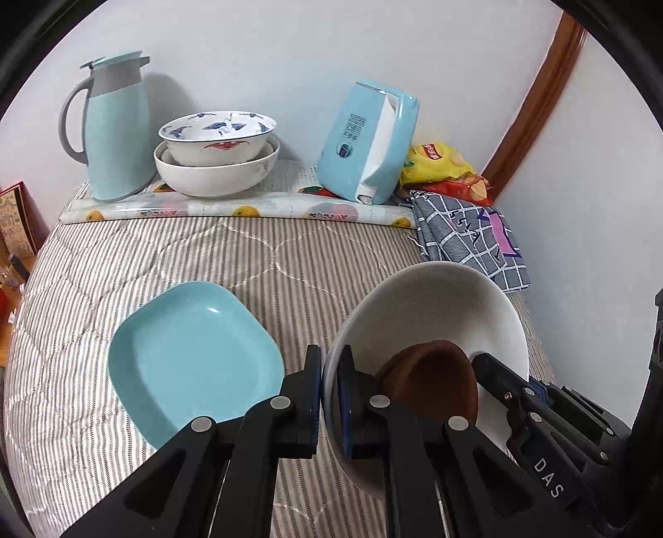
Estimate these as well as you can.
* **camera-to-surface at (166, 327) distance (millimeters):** 208
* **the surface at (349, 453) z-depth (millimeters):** 67
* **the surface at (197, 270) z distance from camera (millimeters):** 273
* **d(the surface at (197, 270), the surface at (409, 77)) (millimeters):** 518
